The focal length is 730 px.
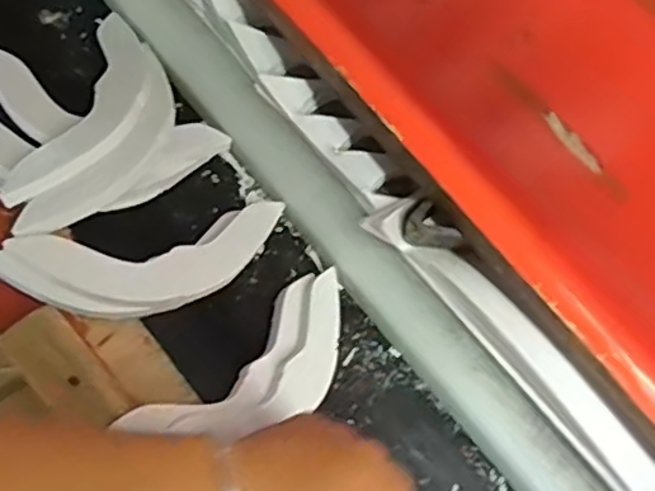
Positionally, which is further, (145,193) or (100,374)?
(145,193)

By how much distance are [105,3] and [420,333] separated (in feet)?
1.216

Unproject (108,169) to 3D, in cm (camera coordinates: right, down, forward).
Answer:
(-15.0, -5.1, 49.7)

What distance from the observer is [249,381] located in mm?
479

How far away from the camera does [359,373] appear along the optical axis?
0.527 m

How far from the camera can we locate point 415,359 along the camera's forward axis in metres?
0.530

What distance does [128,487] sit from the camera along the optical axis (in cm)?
32.5

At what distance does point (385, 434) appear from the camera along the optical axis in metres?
0.514

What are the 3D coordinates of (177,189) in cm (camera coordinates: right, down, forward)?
(-11.5, -4.2, 55.3)

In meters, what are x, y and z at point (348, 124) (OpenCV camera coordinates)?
(0.015, -0.089, 0.553)

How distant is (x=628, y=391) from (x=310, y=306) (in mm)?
213

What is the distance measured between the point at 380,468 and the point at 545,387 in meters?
0.193

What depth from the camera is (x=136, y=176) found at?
50.5cm

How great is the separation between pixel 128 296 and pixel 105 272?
0.022 m

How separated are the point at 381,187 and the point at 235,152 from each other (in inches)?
4.63

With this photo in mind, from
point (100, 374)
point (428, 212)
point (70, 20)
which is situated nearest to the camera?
point (100, 374)

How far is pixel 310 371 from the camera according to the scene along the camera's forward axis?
0.495 metres

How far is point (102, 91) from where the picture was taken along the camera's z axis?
1.717 feet

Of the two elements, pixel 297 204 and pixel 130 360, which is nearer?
pixel 130 360

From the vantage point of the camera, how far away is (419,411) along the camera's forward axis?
0.525m

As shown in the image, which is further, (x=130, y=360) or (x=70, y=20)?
(x=70, y=20)

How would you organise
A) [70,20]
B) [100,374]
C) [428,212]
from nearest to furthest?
[100,374] < [428,212] < [70,20]

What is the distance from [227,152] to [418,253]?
16.8cm
